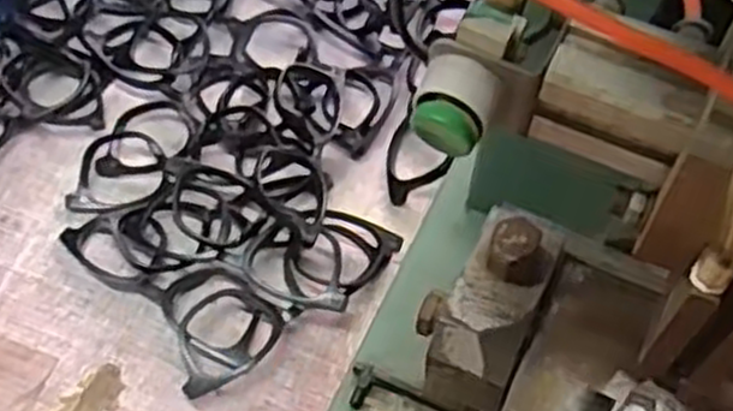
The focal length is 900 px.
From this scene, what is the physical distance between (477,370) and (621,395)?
49 millimetres

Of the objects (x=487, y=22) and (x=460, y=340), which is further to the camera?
(x=460, y=340)

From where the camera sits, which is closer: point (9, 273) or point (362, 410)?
point (362, 410)

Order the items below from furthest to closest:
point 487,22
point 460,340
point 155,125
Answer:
1. point 155,125
2. point 460,340
3. point 487,22

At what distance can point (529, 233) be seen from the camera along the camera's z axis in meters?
0.318

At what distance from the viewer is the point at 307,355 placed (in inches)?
20.21

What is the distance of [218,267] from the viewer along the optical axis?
0.526 meters

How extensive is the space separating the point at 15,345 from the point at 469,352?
0.994 ft

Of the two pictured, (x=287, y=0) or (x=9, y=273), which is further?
(x=287, y=0)

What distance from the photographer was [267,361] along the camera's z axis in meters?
0.507

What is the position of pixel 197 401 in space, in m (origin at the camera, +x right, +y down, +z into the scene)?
(-0.091, 0.106, 0.493)

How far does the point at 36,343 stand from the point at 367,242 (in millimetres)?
196

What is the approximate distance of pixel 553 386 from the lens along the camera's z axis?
0.313 m

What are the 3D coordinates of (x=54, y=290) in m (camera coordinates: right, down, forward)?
(-0.181, 0.049, 0.530)

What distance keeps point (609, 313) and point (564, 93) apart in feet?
0.415

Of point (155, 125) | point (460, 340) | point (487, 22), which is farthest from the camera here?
point (155, 125)

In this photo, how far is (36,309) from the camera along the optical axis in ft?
1.716

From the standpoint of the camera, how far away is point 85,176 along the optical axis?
56.2 centimetres

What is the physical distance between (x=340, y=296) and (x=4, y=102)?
0.258 meters

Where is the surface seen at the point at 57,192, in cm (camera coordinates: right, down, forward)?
(-19.1, -0.8, 56.3)

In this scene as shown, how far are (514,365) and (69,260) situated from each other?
1.052 ft

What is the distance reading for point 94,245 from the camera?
54.6cm

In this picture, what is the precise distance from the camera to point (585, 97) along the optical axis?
0.223 meters
